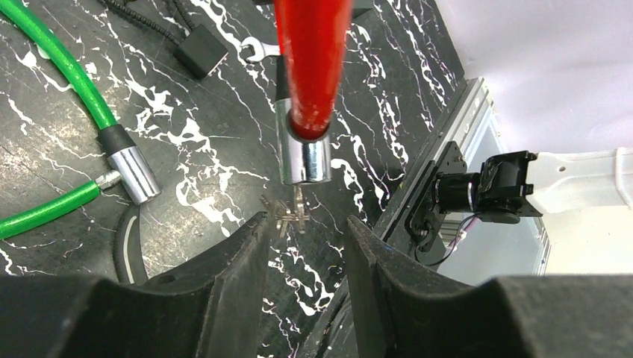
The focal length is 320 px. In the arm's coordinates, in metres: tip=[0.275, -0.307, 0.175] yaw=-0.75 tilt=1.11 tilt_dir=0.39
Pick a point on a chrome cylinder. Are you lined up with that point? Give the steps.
Chrome cylinder: at (304, 156)
Going straight down, the gripper lands at: (184, 213)
Offset right in the picture ≈ -0.007 m (measured in the arm's xy plane; from this camera angle, the point appears right of the landing spot)
Offset up in the picture ≈ 0.028 m
Picture right, in the arm's axes = (cos(yaw), sin(yaw)) = (cos(-0.75), sin(-0.75)) = (0.732, -0.682)
Picture up, in the arm's axes = (-sin(yaw), cos(yaw)) = (0.682, 0.732)
Move = offset right × picture right + offset up × picture up = -0.007 × (0.732, -0.682) + 0.028 × (0.682, 0.732) = (0.014, 0.025) m
Goal = tip + move = (0.275, -0.307) + (0.014, 0.025) = (0.289, -0.282) m
Length of the move = √(0.014² + 0.025²) = 0.029 m
Lined up (within 0.02 m)? 0.029 ≥ 0.02, so no
